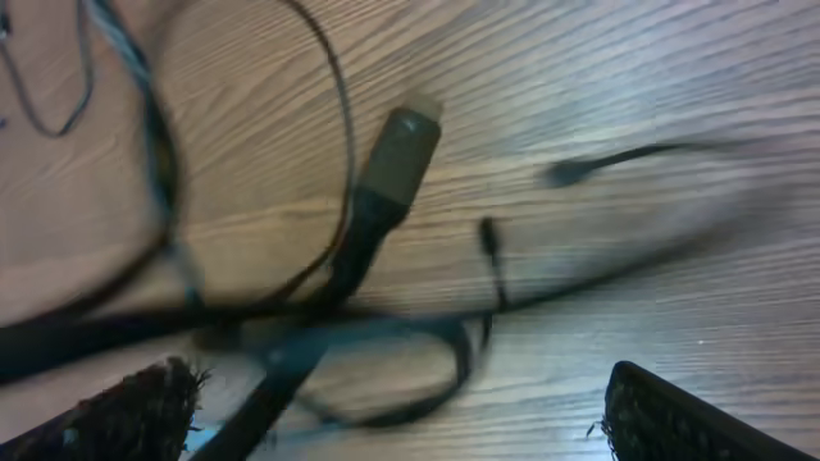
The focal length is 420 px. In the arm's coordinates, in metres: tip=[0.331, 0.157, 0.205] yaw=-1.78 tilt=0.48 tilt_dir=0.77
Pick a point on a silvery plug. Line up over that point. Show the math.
Silvery plug: pixel (404, 144)
Where the gripper would land: (530, 231)
Offset right in the image ≈ -0.093 m
Offset up in the image ≈ 0.060 m
Image right, in the arm's axes = (cos(yaw), sin(yaw)) = (cos(-1.78), sin(-1.78)) = (-0.208, -0.978)
Image up, in the arm's axes = (-sin(yaw), cos(yaw)) = (0.978, -0.208)
Move = offset right · image right + offset up · image up = -0.093 · (-0.208, -0.978) + 0.060 · (0.978, -0.208) = (0.078, 0.078) m
Goal = tip + move = (0.331, 0.157) + (0.078, 0.078) = (0.409, 0.235) m
Distance to move = √(0.078² + 0.078²) = 0.110 m
Lined up already (within 0.02 m)? 0.110 ≥ 0.02, so no
